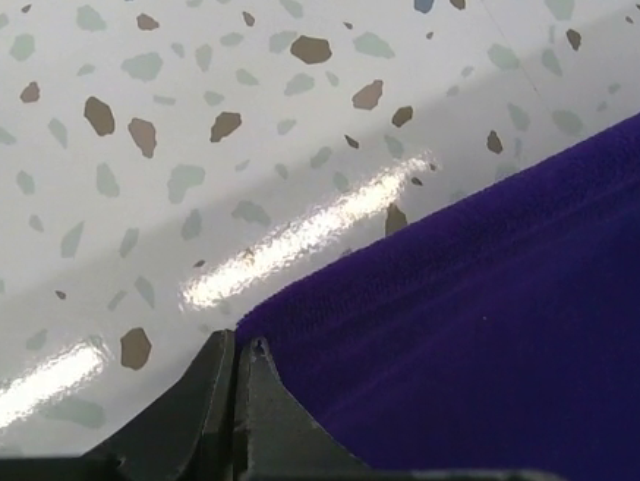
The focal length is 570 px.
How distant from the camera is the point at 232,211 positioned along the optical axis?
0.275 m

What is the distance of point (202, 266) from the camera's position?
10.56 inches

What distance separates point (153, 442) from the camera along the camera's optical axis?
0.077 m

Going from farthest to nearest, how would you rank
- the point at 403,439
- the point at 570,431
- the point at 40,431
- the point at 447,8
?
the point at 447,8 → the point at 570,431 → the point at 403,439 → the point at 40,431

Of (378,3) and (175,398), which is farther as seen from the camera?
(378,3)

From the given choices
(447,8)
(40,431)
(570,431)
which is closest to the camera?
(40,431)

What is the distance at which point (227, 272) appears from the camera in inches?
10.64

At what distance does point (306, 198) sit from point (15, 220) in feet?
0.453

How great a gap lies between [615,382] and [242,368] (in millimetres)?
252

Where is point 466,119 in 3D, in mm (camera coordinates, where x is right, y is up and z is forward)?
(77, 64, 312)

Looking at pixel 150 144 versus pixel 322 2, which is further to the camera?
pixel 322 2

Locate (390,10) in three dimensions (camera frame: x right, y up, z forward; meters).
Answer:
(0.037, 0.123, 0.311)

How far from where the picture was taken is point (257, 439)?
0.263 ft

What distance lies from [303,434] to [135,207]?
206mm

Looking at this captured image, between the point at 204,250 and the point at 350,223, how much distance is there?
0.074 m

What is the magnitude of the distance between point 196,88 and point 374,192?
10.3 centimetres

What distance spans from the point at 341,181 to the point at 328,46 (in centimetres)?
7.2

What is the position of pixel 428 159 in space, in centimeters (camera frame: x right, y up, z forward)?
(5.6, 4.2, 30.3)

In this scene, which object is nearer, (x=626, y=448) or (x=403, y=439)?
(x=403, y=439)

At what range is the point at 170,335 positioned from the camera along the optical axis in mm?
260

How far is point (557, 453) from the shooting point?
0.291 m

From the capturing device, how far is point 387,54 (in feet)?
1.007

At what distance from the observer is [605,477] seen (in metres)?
0.294
